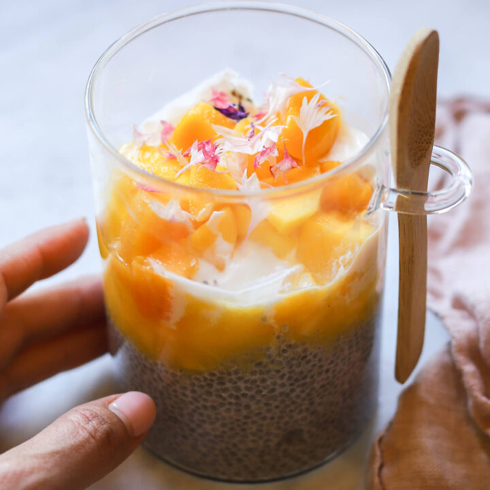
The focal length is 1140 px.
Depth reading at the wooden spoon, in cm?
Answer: 34.4 cm
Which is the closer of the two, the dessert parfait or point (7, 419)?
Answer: the dessert parfait
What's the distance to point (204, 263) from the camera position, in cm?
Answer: 34.3 cm
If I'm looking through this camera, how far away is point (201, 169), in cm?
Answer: 34.6 cm
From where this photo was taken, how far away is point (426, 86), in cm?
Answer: 33.3 cm
